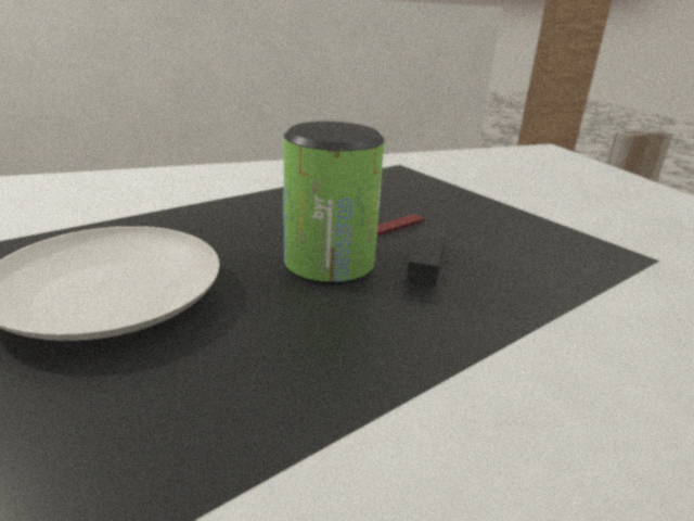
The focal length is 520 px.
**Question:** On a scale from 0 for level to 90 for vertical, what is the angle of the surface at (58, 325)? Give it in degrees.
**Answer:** 2

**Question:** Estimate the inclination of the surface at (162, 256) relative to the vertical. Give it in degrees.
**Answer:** 64

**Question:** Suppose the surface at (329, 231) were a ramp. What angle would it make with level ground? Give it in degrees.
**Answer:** 90

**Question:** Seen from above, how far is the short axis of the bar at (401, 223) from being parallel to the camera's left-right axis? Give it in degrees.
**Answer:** 48

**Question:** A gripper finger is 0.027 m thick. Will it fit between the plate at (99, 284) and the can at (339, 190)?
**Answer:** yes

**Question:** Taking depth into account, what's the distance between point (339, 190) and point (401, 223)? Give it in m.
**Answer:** 0.157

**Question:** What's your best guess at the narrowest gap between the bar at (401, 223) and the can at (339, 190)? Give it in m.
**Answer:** 0.040

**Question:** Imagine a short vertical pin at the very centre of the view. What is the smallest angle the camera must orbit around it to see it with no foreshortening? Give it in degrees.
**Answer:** 27

